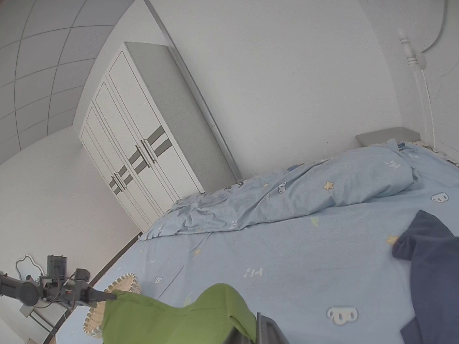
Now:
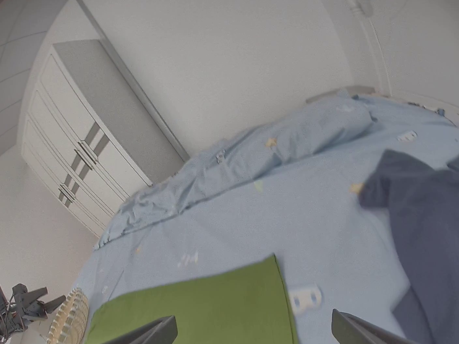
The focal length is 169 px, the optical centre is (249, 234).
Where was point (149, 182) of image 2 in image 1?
[201, 189]
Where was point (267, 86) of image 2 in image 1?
[321, 118]
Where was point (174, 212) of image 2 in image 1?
[235, 227]
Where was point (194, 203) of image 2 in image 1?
[255, 224]
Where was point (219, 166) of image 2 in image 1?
[281, 196]
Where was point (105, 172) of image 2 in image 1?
[162, 172]
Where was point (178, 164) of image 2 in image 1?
[229, 177]
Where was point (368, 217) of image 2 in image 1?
[396, 265]
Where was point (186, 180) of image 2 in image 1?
[247, 201]
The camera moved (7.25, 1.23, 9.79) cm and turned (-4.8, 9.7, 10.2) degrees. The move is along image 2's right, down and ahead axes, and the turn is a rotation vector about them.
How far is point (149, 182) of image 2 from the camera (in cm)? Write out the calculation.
Same point in image 1: (201, 189)
Lens distortion: too large to triangulate
Estimated depth: about 114.1 cm
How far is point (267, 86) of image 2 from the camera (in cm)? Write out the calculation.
Same point in image 1: (321, 118)
Lens distortion: too large to triangulate
Estimated depth: about 98.8 cm
